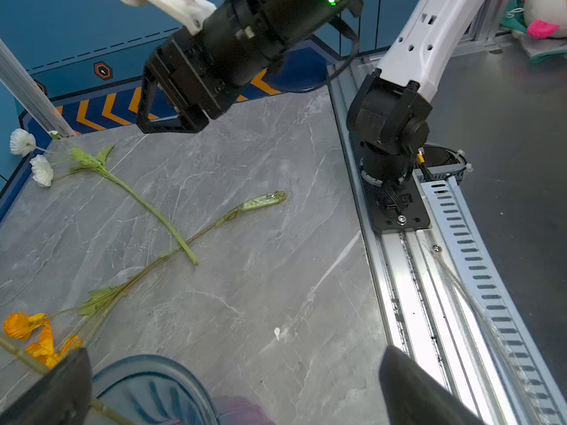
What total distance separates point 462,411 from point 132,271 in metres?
0.465

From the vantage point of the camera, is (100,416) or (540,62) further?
(540,62)

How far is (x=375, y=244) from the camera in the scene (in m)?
0.429

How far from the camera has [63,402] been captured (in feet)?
0.234

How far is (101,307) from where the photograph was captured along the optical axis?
417 millimetres

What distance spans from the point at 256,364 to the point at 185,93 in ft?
0.963

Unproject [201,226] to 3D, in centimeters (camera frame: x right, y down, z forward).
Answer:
(-13.8, 2.2, 47.7)

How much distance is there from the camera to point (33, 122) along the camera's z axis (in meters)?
0.679

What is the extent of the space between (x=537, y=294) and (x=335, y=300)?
0.209m

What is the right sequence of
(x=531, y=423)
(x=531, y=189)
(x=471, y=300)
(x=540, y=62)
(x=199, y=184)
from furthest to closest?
(x=540, y=62)
(x=199, y=184)
(x=531, y=189)
(x=471, y=300)
(x=531, y=423)

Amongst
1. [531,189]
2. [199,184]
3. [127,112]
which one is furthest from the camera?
[127,112]

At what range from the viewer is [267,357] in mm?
363

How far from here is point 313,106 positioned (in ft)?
2.000

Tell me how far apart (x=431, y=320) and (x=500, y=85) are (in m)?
0.419

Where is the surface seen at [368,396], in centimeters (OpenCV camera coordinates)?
(8.4, 17.6, 33.6)

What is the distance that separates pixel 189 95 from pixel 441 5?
287 mm

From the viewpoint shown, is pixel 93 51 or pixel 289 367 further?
pixel 93 51

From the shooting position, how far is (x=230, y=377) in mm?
355

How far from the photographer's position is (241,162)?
0.547 meters

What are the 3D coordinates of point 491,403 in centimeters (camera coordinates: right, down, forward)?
(19.2, 16.8, 32.8)

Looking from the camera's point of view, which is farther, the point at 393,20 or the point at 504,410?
the point at 393,20

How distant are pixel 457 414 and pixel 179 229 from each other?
456 mm

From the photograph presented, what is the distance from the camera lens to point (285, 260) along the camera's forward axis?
430 mm
